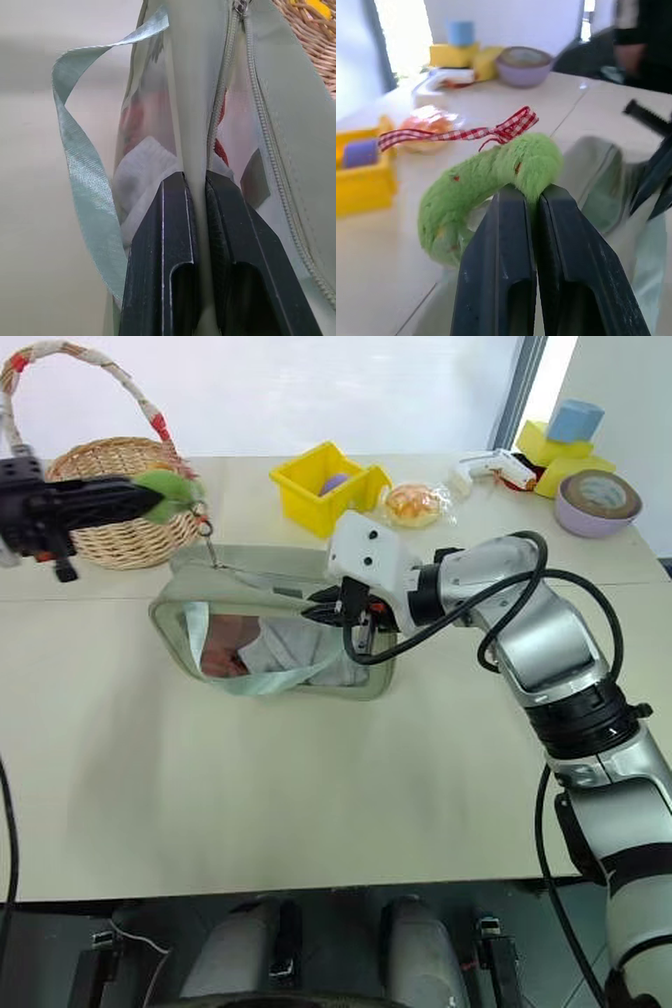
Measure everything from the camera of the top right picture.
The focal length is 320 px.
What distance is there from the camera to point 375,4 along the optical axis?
84.3cm

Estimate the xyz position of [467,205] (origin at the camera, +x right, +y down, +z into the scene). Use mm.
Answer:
(-14, 14, 119)

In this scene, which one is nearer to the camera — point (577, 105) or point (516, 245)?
point (516, 245)

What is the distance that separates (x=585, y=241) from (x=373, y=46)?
3.189 feet

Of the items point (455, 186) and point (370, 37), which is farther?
point (370, 37)

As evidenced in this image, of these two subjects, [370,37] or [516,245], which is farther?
[370,37]

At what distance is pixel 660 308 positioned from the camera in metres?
0.292

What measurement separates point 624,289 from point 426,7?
32.98 inches

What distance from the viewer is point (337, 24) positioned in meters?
0.776

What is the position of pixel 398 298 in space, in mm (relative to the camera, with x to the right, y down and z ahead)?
(-106, 131, 310)

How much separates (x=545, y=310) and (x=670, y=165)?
0.631 ft

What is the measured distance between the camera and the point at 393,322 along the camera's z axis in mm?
291

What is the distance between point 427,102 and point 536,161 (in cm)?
58.5

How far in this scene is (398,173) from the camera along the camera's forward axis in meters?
0.463

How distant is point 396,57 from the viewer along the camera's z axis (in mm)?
936

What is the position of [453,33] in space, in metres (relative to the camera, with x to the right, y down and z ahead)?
(-0.119, -0.317, 0.729)

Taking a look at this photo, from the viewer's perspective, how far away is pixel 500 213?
74 mm

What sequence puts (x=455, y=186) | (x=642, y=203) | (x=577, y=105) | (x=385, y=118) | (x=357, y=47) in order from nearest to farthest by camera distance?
(x=455, y=186) → (x=642, y=203) → (x=385, y=118) → (x=577, y=105) → (x=357, y=47)

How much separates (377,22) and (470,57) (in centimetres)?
33.0

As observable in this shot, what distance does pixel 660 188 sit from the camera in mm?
221

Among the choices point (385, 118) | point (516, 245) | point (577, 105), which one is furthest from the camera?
point (577, 105)

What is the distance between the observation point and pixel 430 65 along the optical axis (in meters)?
0.759

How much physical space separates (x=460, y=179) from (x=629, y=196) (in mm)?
143
